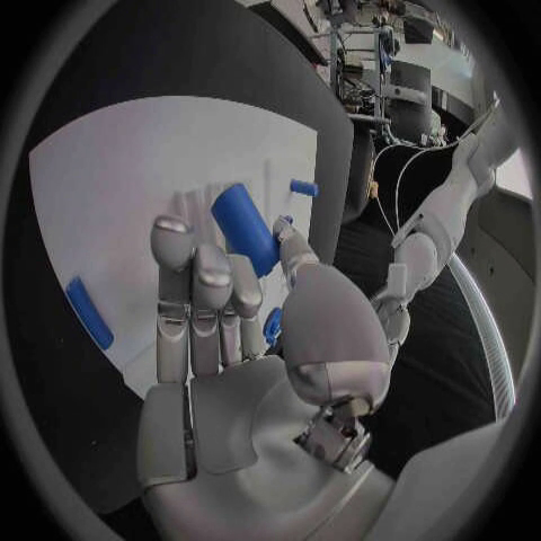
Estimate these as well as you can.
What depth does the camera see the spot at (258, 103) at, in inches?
I'd say 5.3 in.
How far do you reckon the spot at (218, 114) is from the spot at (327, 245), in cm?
Straight line: 51.1 cm.
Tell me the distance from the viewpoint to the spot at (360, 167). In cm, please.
102.0 cm, roughly.
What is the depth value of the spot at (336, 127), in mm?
Its depth is about 316 mm.
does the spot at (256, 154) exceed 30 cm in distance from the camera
No
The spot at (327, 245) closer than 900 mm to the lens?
Yes
